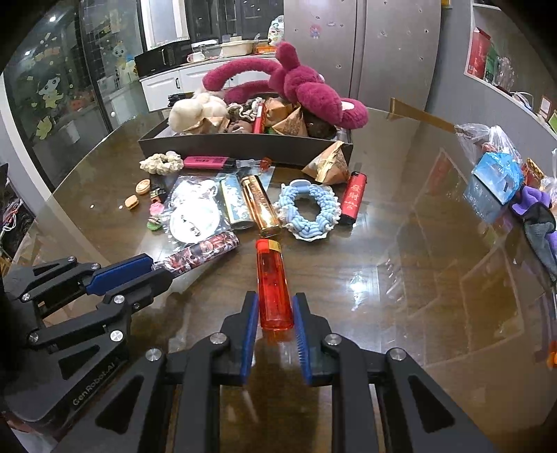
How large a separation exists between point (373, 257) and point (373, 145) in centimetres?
22.8

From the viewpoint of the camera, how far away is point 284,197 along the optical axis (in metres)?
0.202

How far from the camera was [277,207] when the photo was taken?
0.201 metres

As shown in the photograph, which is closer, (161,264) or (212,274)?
(161,264)

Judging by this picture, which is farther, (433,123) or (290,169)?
(433,123)

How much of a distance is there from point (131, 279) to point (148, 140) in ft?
0.768

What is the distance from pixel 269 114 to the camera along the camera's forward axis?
27.0cm

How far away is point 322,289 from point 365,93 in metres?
1.298

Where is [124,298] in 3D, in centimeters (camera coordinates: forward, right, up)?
(9.9, -8.7, -3.4)

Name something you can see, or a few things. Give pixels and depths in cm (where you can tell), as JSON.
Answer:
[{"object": "cream plush", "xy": [195, 110], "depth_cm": 24.7}, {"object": "blue braided scrunchie", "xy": [308, 214]}, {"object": "red lighter", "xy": [355, 197], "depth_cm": 20.7}, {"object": "magenta plush toy", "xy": [303, 91], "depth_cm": 23.0}, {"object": "gold lighter", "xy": [261, 206], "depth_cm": 20.0}, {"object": "orange lighter", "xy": [273, 289], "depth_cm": 12.4}]

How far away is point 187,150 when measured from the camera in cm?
26.4

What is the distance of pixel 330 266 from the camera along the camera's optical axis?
6.99 inches

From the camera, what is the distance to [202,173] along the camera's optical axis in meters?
0.263

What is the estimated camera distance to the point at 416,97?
86.5 cm

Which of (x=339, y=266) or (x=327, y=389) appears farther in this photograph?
(x=339, y=266)

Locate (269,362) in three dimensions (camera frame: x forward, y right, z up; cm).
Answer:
(13.3, -0.3, -8.6)

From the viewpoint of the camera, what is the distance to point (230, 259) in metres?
0.184

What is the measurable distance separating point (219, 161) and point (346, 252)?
0.189 meters
